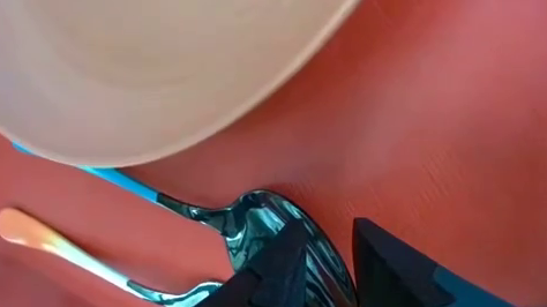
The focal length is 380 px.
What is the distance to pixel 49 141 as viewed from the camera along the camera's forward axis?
0.465ft

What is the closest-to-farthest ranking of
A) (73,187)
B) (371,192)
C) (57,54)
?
(371,192)
(57,54)
(73,187)

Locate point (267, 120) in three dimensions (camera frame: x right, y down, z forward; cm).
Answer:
(-0.2, -1.2, 14.0)

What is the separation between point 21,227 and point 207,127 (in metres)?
0.172

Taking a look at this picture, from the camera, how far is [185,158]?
0.160 m

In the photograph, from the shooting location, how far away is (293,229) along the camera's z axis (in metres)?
0.095

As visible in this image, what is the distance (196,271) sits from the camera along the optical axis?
0.163m

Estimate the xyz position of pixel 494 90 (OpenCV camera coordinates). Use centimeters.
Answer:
(6.3, -1.8, 10.3)

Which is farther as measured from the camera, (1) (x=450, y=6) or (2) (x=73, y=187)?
(2) (x=73, y=187)

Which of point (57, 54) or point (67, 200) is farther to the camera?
point (67, 200)

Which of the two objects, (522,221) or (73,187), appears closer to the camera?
(522,221)

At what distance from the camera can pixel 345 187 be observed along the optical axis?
0.127 meters

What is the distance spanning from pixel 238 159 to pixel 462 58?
85 millimetres

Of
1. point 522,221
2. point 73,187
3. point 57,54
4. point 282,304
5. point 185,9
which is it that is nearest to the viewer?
point 282,304

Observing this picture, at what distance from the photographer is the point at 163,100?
142 millimetres

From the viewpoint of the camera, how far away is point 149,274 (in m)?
0.177

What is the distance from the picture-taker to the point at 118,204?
0.183 meters

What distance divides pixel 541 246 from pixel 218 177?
11.3cm

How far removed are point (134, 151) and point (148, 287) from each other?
81 mm

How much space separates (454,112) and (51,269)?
0.219 meters

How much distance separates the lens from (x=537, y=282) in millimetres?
101

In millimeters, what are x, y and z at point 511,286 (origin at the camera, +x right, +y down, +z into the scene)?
(71, 40, 105)

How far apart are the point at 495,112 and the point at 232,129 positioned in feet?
0.297
